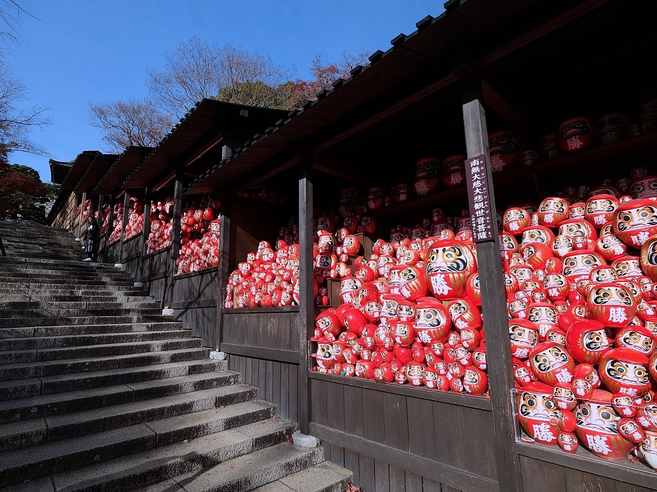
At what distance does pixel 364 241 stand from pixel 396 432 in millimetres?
3216

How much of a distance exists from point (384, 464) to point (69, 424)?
3706 mm

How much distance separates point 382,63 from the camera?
3625 millimetres

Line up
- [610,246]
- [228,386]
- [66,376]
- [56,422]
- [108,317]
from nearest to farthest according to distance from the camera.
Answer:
[610,246]
[56,422]
[66,376]
[228,386]
[108,317]

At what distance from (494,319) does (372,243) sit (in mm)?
3368

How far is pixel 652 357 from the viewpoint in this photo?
97.2 inches

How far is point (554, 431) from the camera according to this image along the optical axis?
8.89 ft

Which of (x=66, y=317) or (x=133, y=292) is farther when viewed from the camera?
(x=133, y=292)

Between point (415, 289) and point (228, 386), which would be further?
point (228, 386)

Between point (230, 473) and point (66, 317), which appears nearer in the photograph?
point (230, 473)

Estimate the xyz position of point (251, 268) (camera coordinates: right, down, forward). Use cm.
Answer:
(-151, 44, 698)

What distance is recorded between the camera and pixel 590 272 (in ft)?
11.0

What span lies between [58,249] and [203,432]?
47.3ft

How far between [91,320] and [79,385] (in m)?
2.50

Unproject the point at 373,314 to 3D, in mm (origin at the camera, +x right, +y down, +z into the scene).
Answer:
(562, 857, 4449)

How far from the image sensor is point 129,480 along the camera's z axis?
144 inches

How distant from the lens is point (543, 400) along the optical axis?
2789mm

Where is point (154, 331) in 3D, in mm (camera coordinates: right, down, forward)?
(-3748, 1842, 7660)

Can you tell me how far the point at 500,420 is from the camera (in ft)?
9.59

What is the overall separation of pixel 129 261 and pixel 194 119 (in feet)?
21.3

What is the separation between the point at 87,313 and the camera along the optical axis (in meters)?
7.57

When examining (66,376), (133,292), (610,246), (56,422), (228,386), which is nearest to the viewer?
(610,246)

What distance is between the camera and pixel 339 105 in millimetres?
4441
